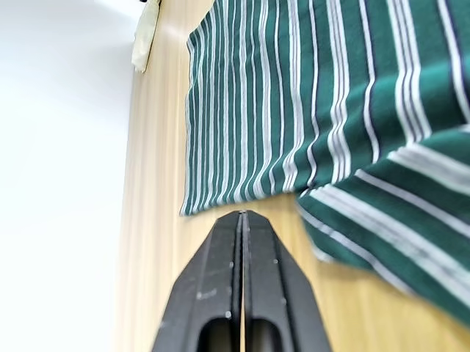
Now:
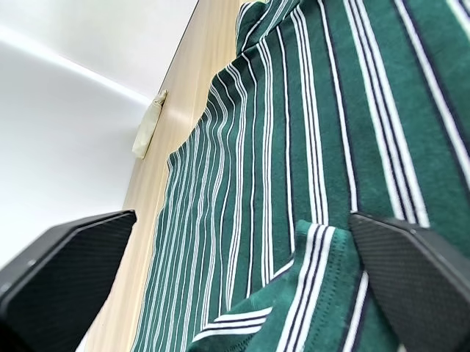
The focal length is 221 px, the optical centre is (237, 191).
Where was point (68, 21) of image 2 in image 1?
out of view
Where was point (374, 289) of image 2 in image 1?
on the gripper
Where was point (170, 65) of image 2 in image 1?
out of view
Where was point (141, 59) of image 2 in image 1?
out of view
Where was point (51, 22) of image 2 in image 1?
out of view
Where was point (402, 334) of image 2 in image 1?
on the gripper
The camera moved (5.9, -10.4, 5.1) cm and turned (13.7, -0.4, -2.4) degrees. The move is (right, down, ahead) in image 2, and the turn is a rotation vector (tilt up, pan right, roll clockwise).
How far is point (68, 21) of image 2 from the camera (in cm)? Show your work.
In image 1: out of view, so can't triangulate
Estimated depth ≈ 67.3 cm
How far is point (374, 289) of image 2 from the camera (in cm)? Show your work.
In image 1: it moves with the camera, so can't triangulate
Estimated depth ≈ 7.2 cm
